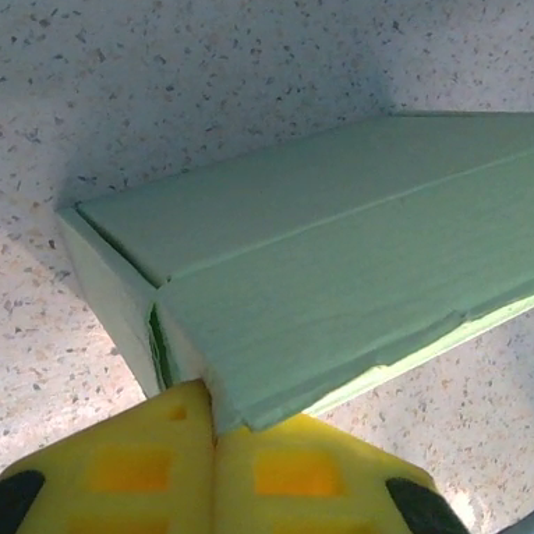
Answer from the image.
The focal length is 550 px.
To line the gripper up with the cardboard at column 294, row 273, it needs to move 1.6 centimetres right.
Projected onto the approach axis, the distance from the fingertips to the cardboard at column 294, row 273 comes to 2.4 centimetres.
